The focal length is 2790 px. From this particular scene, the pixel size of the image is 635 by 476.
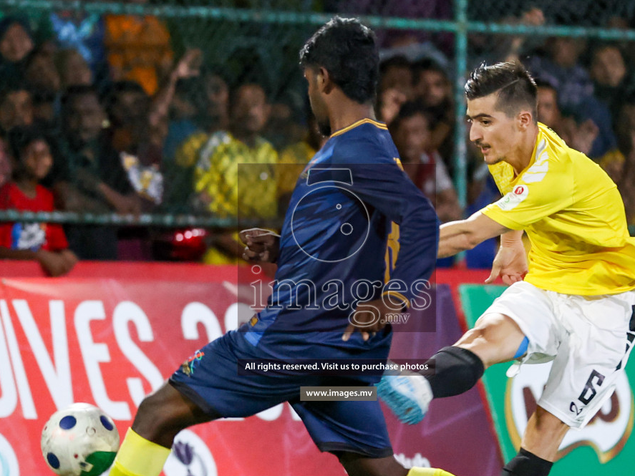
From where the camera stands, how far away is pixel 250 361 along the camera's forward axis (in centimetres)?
904

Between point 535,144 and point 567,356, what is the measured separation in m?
0.86

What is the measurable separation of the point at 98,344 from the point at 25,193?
1.86 m

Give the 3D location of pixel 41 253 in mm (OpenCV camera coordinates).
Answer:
(-1585, 86, 16004)

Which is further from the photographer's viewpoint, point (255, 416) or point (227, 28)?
point (227, 28)

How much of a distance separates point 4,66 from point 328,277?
7.84 meters

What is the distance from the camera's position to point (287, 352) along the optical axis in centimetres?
899

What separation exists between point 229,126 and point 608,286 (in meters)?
6.48

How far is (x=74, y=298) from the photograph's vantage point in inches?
586

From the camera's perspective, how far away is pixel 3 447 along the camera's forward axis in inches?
553

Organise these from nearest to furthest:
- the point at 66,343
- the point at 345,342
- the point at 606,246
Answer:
the point at 345,342 < the point at 606,246 < the point at 66,343

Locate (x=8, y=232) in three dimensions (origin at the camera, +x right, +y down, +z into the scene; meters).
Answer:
(-1.80, -0.03, 16.25)

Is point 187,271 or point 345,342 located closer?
point 345,342

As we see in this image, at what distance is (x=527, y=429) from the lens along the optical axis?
11.0 metres

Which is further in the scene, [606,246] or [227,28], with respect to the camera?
[227,28]

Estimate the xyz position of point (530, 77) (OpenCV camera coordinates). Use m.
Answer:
(0.85, -0.64, 11.06)

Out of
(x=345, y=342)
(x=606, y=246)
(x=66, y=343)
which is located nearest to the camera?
(x=345, y=342)

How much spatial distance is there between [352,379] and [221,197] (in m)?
7.69

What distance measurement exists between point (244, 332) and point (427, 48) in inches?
374

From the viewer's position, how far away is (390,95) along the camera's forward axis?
58.7ft

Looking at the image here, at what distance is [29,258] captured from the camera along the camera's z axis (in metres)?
16.1

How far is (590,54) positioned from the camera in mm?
19448

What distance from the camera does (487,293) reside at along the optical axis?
16.0 m
